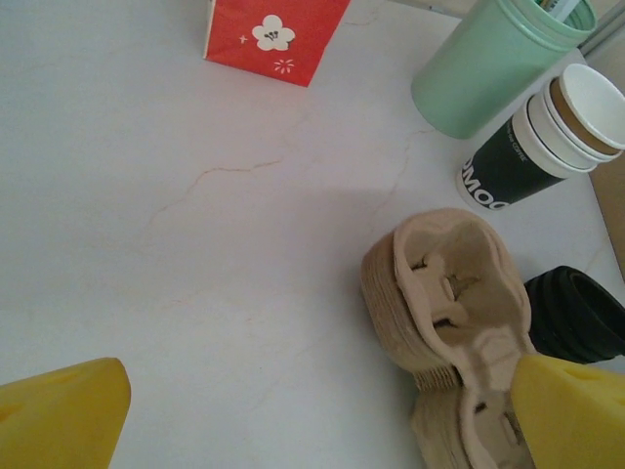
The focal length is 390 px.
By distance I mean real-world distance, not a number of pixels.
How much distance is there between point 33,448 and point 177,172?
27.1cm

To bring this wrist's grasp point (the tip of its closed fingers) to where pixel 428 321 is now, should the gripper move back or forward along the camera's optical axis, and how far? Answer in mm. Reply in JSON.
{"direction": "forward", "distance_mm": 146}

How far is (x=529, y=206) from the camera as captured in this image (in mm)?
462

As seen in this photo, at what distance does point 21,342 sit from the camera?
23.1 cm

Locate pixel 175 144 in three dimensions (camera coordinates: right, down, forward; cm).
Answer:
(-11.7, -7.6, 32.4)

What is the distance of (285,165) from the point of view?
1.169 ft

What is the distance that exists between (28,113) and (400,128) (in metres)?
0.350

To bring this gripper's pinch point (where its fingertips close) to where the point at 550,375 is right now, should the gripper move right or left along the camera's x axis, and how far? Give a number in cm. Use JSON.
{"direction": "right", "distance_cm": 4.8}

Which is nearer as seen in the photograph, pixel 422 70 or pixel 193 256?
pixel 193 256

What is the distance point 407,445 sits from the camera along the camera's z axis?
11.42 inches

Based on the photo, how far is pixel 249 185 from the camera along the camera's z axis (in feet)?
1.096

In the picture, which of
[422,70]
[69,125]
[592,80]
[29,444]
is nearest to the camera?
[29,444]

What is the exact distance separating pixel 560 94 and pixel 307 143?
0.221 m

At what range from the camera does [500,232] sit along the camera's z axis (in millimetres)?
424

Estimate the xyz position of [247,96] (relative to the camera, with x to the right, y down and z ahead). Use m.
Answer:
(-0.064, -0.134, 0.374)

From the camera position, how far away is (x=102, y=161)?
11.62 inches

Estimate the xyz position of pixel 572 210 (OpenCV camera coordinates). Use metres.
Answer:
(0.335, -0.030, 0.491)

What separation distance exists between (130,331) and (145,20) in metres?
0.297

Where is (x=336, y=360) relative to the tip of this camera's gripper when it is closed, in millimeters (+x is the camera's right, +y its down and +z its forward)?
(17, 63, 204)

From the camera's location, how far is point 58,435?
0.071 m

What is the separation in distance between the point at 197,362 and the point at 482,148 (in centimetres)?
33.8

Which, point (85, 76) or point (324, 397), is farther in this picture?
point (85, 76)

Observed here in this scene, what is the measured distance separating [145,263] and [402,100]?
0.343 m

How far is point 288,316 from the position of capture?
0.980 feet

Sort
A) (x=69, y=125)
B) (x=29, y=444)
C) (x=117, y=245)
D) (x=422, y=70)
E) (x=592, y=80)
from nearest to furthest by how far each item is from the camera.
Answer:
(x=29, y=444) < (x=117, y=245) < (x=69, y=125) < (x=592, y=80) < (x=422, y=70)

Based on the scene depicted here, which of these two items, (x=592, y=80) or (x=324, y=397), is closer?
(x=324, y=397)

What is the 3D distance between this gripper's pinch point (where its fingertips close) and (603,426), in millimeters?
56
